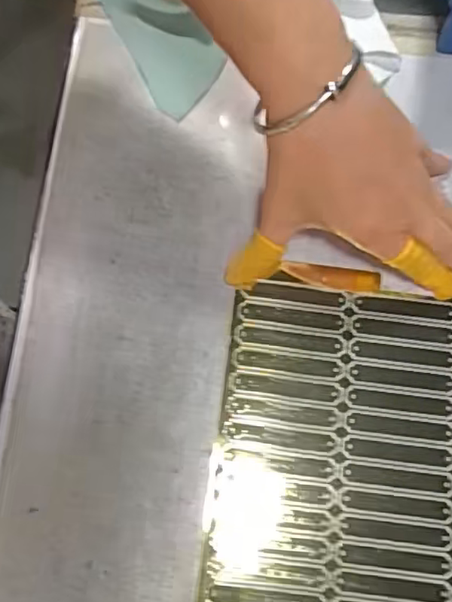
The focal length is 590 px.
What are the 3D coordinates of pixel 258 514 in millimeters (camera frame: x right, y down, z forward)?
(17, 111, 302)

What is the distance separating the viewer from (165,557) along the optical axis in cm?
29.5

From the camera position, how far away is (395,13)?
15.67 inches

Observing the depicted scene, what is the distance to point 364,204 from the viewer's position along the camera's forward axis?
0.911 feet

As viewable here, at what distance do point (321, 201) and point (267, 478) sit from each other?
0.144 metres

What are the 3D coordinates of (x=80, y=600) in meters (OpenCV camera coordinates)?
(-0.073, 0.151, 0.287)

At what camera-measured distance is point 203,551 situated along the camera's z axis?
11.66 inches

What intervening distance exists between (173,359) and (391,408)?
121 millimetres

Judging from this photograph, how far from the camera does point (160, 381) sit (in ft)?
1.050

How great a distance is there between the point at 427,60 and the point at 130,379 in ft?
0.904

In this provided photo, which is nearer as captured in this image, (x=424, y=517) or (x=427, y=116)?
(x=424, y=517)

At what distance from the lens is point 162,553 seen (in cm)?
29.5

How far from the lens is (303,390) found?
322 mm

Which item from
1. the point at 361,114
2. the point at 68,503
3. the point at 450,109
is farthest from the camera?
the point at 450,109

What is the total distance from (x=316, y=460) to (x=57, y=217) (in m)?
0.199

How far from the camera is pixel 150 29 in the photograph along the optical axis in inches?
15.20

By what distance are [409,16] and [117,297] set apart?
0.265 m

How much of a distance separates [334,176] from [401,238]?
57 mm

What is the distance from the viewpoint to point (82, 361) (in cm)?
32.3

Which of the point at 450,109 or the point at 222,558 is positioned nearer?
the point at 222,558

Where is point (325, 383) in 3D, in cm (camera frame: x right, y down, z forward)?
(5.4, 4.6, 32.3)

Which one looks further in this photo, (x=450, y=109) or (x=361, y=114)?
(x=450, y=109)

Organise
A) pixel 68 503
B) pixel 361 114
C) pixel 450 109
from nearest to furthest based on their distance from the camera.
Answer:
pixel 361 114 < pixel 68 503 < pixel 450 109
